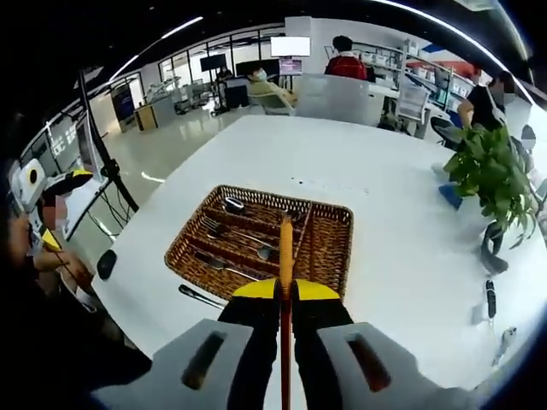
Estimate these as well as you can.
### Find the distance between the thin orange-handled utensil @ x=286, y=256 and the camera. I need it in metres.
0.119

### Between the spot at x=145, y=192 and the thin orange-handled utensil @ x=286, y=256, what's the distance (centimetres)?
255.8

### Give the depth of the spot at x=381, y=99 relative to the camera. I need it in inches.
83.6

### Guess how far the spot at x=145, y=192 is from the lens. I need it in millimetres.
1892

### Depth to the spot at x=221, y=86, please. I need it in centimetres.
384.8

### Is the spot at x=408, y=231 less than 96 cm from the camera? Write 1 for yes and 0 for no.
1

